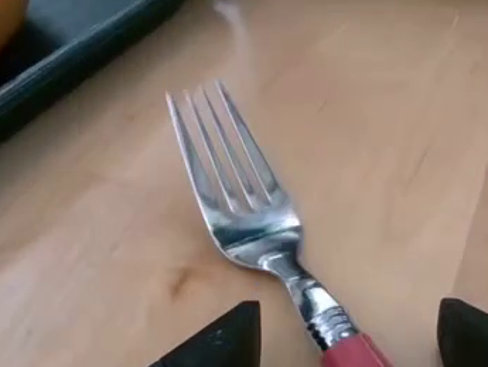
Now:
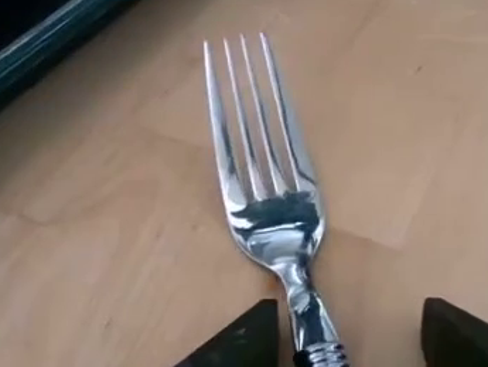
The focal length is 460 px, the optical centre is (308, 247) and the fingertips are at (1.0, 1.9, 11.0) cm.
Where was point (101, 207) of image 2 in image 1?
[37, 237]
